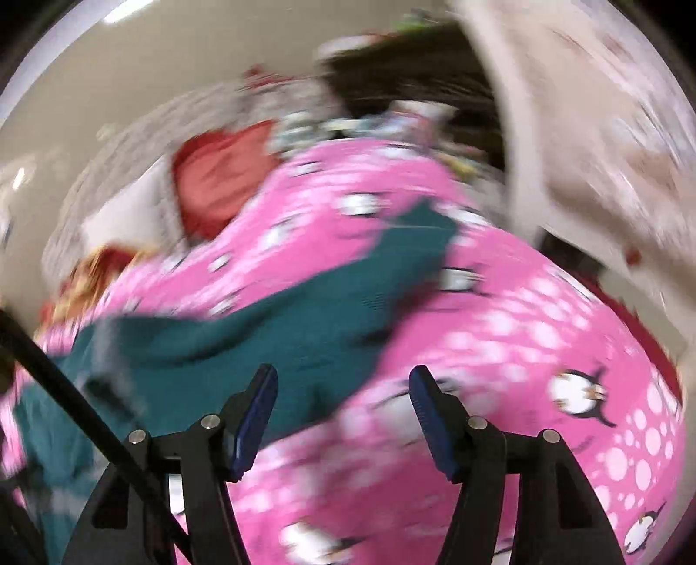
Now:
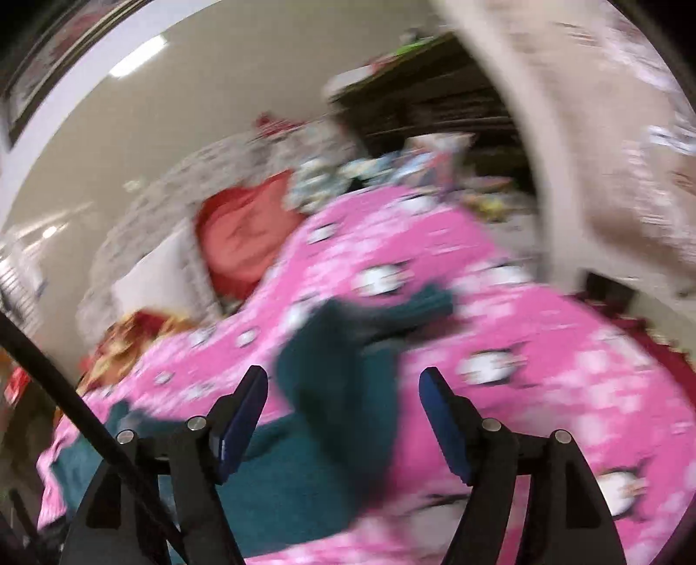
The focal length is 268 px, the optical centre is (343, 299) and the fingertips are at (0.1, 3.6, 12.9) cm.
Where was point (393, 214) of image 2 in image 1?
[374, 157]
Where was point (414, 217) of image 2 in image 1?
[393, 161]
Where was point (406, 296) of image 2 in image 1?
[383, 219]
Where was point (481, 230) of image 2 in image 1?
[453, 182]
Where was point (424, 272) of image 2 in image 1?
[400, 202]
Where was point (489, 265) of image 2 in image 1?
[458, 208]
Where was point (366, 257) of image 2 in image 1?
[347, 186]
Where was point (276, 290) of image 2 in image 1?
[254, 218]
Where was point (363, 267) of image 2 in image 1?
[343, 193]
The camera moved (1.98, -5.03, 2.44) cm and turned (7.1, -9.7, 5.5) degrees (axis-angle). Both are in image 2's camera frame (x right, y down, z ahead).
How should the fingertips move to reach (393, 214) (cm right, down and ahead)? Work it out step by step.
Same point in image 1: (374, 157)
Lens distortion: too large to triangulate
Depth: about 28.6 cm
Right of the camera: about 5.7 cm
Down from the camera: about -9.6 cm
From the fingertips = (right, down, depth) - fingertips = (5.7, -9.6, 28.6) - (0.1, 3.6, 12.9) = (5.6, -13.2, 15.7) cm
If I closed now, would that point be between the fingertips? no
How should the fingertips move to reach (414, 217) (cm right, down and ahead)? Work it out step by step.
Same point in image 1: (393, 161)
Lens distortion: too large to triangulate
Depth: about 26.8 cm
Right of the camera: about 7.6 cm
Down from the camera: about -8.7 cm
From the fingertips = (right, down, depth) - fingertips = (7.6, -8.7, 26.8) - (0.1, 3.6, 12.9) = (7.5, -12.3, 13.9) cm
If I closed now, would that point be between the fingertips? no
